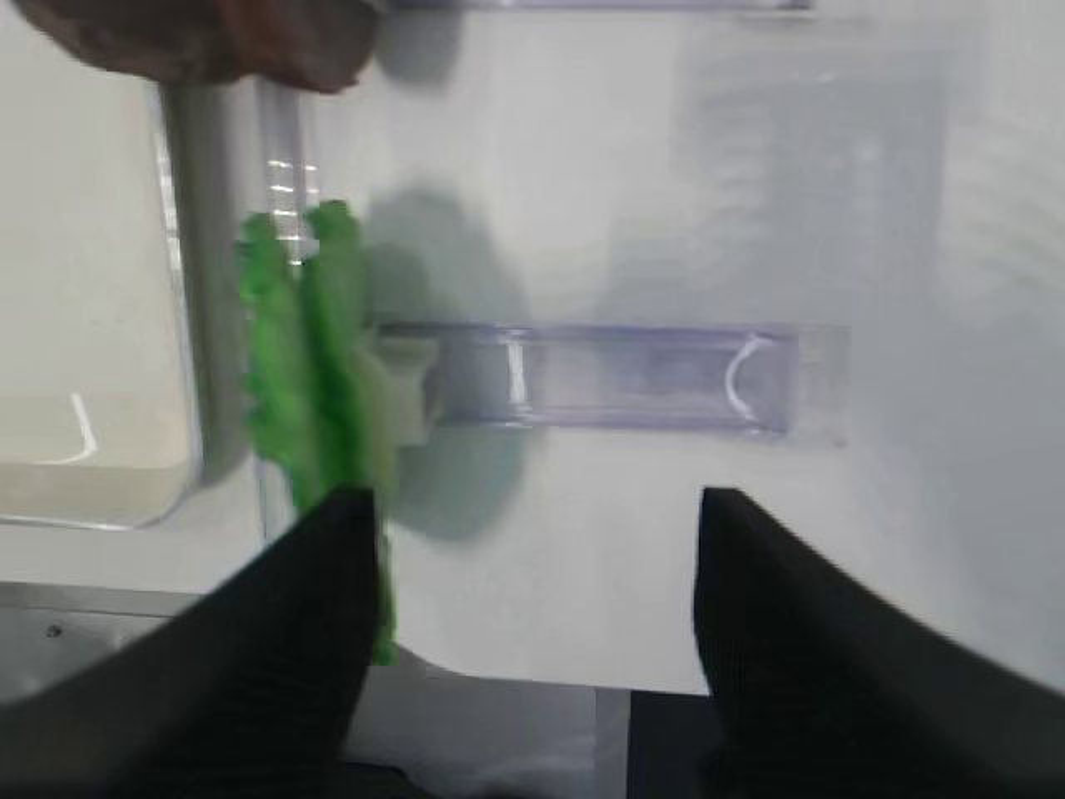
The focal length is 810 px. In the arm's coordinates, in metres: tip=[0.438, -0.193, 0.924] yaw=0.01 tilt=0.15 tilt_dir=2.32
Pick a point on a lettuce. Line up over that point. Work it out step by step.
Lettuce: pixel (315, 400)
Spot straight below the gripper: (578, 336)
Gap right in the image: about -0.055 m
Gap up in the image: about 0.003 m
Image right, in the arm's axes = (cos(yaw), sin(yaw)) = (cos(0.01), sin(0.01)) = (1.000, 0.010)
Image up, in the arm's axes = (-sin(yaw), cos(yaw)) = (-0.010, 1.000)
Move = gap right * image right + gap up * image up = -0.055 * (1.000, 0.010) + 0.003 * (-0.010, 1.000) = (-0.055, 0.002) m
Goal = tip + move = (0.438, -0.193) + (-0.055, 0.002) = (0.383, -0.191) m
Distance to move = sqrt((-0.055)^2 + 0.002^2) = 0.055 m
Lined up to begin with (within 0.02 m)? 0.055 >= 0.02, so no
